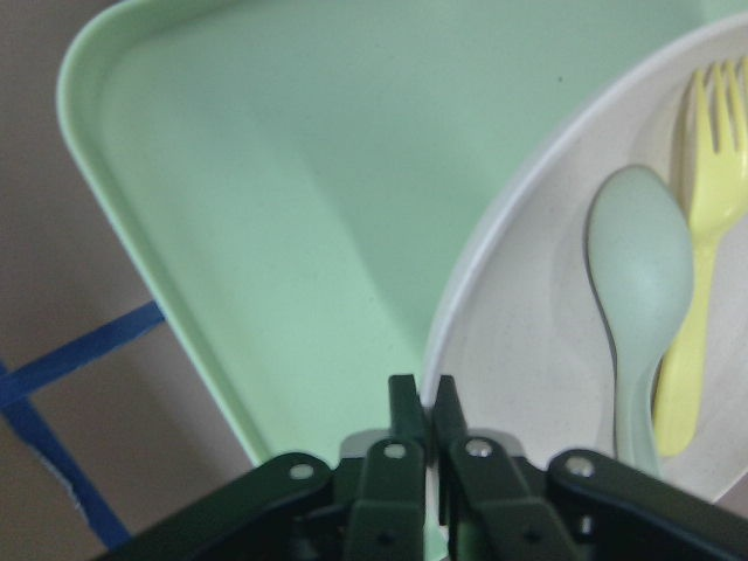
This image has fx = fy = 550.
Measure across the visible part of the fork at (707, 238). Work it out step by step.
True size ~ 14.6 cm
Endpoints: (684, 448), (728, 61)
Size in pixels = sqrt((728 - 684)**2 + (448 - 61)**2) = 389 px
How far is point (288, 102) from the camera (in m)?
0.209
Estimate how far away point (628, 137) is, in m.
0.170
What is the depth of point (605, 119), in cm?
16.5
